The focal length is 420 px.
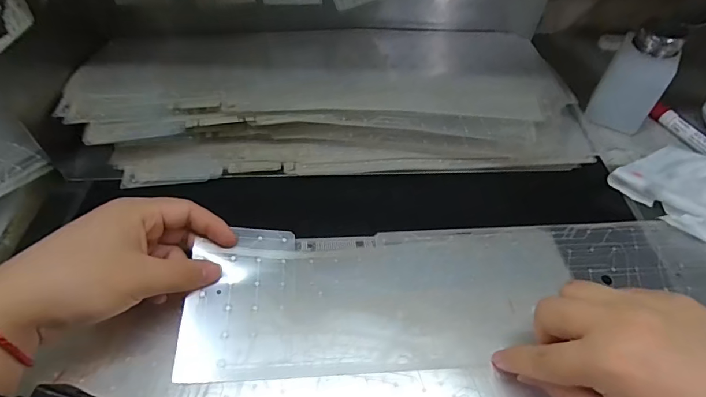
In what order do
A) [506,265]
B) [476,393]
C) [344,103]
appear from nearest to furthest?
1. [476,393]
2. [506,265]
3. [344,103]

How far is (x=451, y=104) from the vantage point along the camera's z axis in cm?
36.5

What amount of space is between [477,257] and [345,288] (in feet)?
0.36

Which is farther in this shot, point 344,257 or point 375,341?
point 344,257

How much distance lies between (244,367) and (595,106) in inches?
16.68

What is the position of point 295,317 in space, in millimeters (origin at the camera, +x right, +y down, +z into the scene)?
(-41, 85, 305)

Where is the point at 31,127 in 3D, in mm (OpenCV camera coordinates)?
(-266, -59, 351)

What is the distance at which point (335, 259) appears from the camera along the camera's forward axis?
33.3cm

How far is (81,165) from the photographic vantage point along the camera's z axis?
39.6 cm

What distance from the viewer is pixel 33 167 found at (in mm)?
365

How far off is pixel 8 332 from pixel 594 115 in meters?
0.52

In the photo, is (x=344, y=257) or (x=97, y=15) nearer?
(x=344, y=257)

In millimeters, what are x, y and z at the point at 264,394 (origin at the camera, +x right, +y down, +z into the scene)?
(-56, 125, 270)

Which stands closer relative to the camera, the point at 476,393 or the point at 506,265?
the point at 476,393

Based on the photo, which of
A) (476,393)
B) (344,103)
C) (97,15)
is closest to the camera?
(476,393)

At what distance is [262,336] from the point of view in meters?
0.29

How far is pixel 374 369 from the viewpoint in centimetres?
28.2

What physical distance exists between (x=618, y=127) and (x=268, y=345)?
0.41 metres

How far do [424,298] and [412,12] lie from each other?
12.09 inches

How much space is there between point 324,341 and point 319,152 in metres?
0.17

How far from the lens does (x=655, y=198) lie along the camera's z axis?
1.233 ft

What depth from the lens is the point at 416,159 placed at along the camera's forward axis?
0.39m

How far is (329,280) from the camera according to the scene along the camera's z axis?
1.060ft
